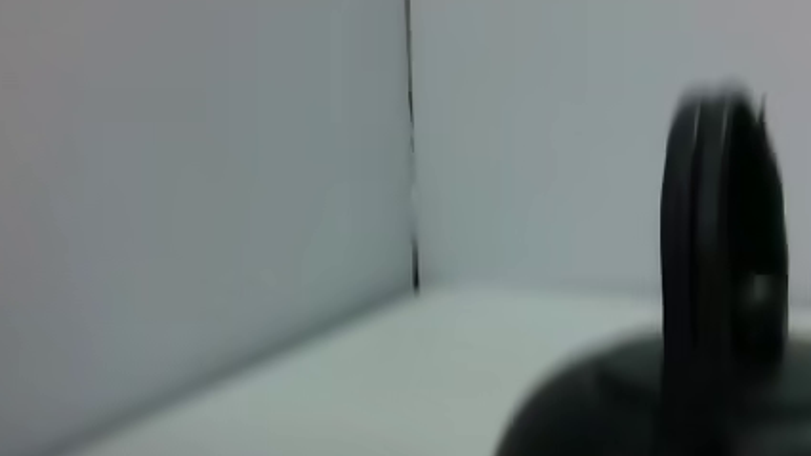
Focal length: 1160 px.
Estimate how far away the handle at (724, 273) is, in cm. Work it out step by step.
True size ≈ 8.1 cm
Edges: (724, 92), (724, 430)
Size in pixels = 430 - 92 = 338 px
Depth = focal length × true size / size in pixels = 1160 × 8.1 / 338 = 27.8 cm
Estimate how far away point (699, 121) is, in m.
0.277
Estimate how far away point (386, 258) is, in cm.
76.1
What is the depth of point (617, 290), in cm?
74.0
